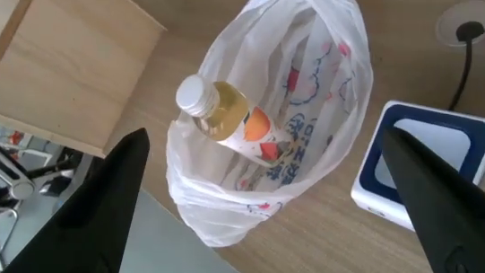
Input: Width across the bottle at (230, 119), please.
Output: 57 mm
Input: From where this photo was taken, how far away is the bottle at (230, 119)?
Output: 313 mm
